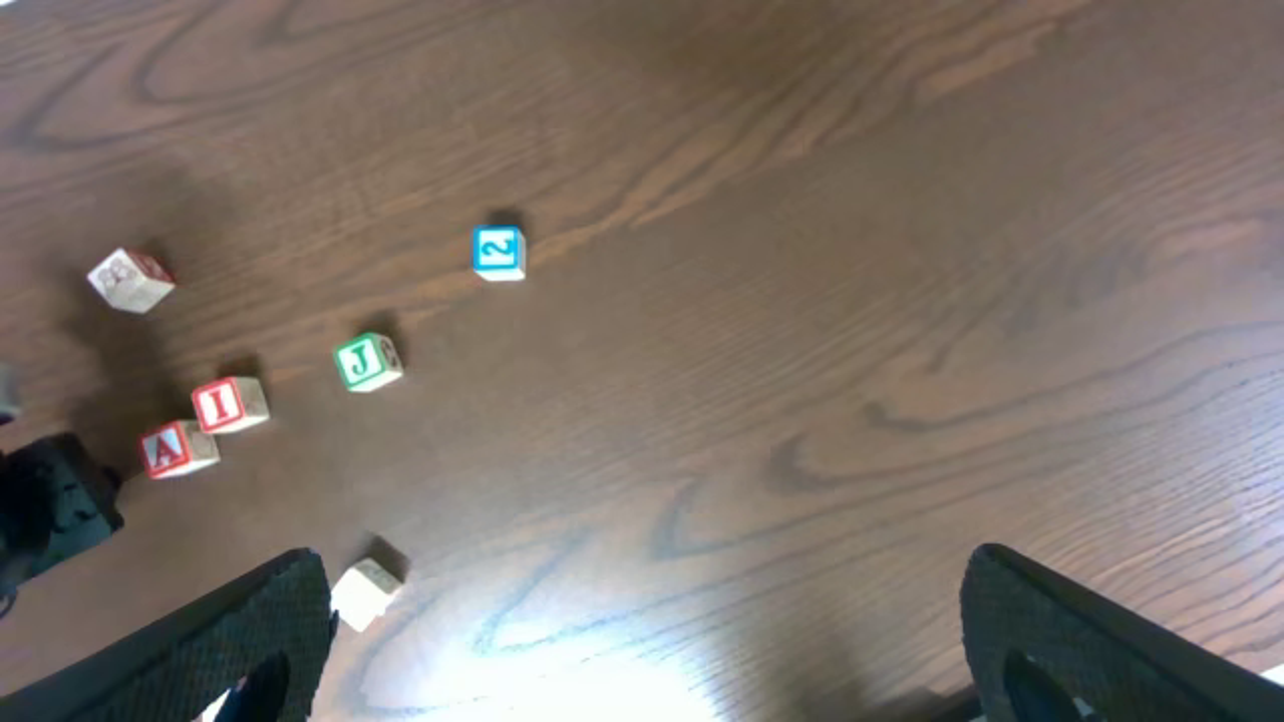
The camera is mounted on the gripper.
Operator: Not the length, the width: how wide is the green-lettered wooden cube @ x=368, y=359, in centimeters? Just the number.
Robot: 3.8
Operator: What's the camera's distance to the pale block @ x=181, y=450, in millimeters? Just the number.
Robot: 425
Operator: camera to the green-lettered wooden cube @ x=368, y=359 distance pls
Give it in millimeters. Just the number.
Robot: 428
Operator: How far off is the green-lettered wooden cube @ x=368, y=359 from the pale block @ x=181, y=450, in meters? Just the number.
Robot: 0.136
